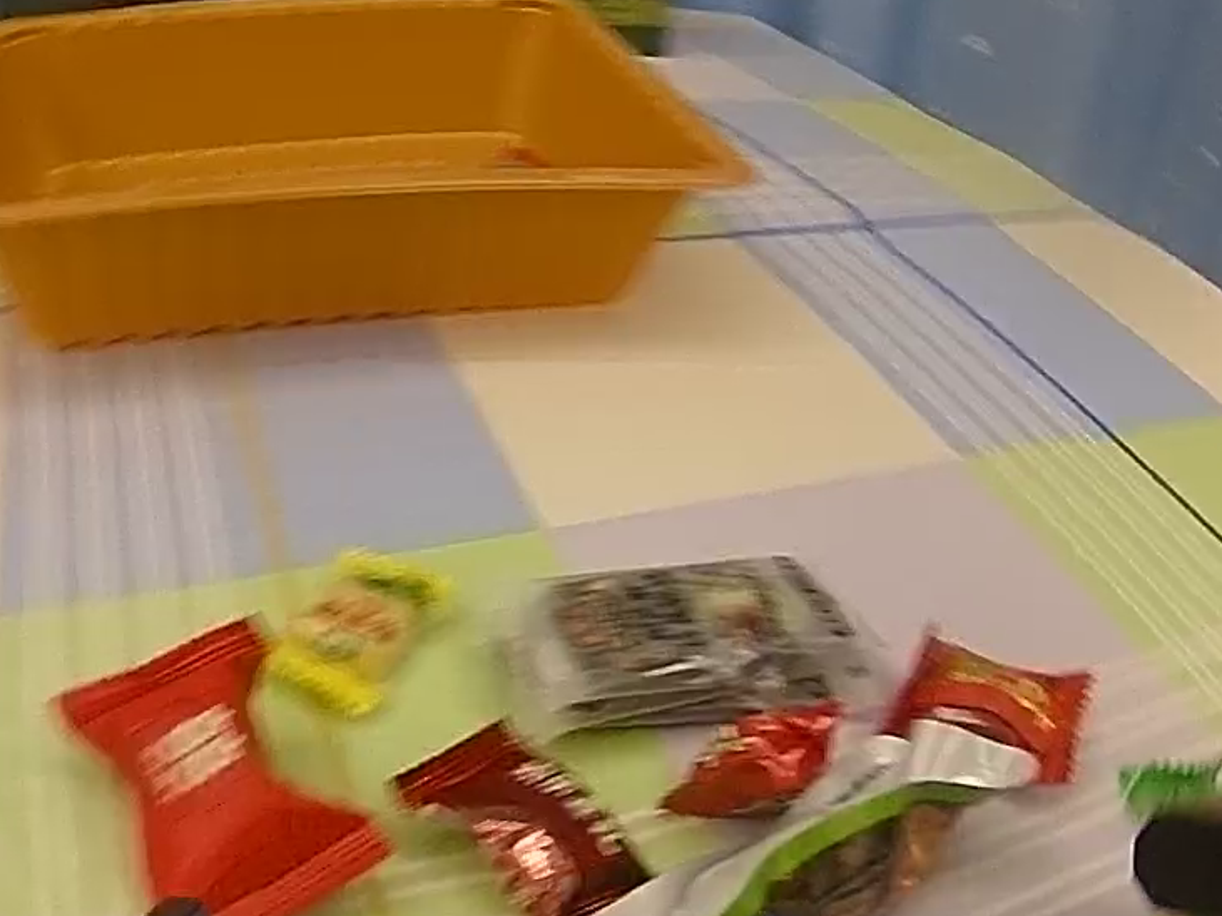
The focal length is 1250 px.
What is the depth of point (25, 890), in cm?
24.0
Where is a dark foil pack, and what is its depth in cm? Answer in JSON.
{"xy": [682, 649], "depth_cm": 27.6}
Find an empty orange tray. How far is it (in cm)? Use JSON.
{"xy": [326, 248], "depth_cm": 39.3}
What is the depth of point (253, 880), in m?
0.230
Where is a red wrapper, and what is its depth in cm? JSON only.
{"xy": [992, 707], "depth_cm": 26.8}
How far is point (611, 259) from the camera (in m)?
0.428
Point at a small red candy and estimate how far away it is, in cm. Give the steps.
Position in the image: (758, 758)
Endpoints: (710, 820), (815, 705)
Apparent size = sqrt((815 - 710)^2 + (820 - 705)^2) = 156 px
True size: about 3.4 cm
Distance from the camera = focal length * true size / apparent size = 1250 * 3.4 / 156 = 27.2 cm
